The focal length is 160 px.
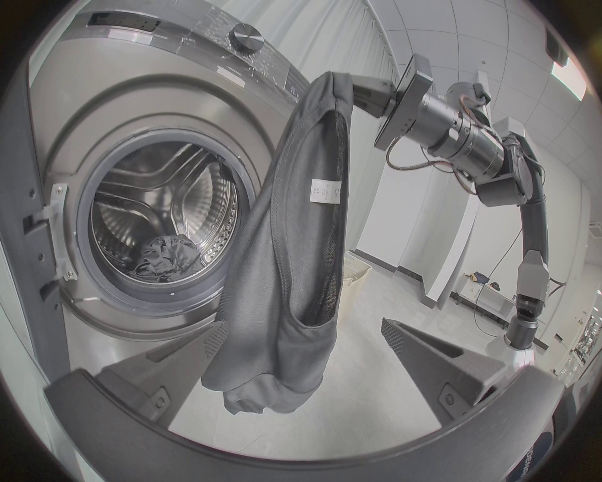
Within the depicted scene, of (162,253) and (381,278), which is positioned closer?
(162,253)

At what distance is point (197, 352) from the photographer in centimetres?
6.1

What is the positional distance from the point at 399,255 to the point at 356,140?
1.671 m

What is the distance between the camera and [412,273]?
215.0 cm

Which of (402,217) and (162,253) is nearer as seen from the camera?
(162,253)

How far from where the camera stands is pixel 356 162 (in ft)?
4.930

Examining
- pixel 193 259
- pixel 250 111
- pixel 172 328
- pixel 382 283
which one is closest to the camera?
pixel 250 111

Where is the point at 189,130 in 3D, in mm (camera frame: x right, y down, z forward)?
(-158, -156, 175)

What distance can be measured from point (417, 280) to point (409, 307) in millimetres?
1185

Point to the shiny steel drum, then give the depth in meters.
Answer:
(181,189), 0.419 meters

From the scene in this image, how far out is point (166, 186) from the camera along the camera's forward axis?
378 mm

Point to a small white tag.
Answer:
(326, 191)

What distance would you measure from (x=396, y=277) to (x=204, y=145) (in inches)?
94.67

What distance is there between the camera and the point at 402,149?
197.7cm

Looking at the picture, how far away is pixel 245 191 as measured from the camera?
301 mm

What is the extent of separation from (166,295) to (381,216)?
8.242 feet

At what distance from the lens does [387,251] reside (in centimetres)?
222.7

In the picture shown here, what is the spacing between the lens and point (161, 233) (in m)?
0.406

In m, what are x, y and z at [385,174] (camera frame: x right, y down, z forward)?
(1.261, -0.978, 2.164)
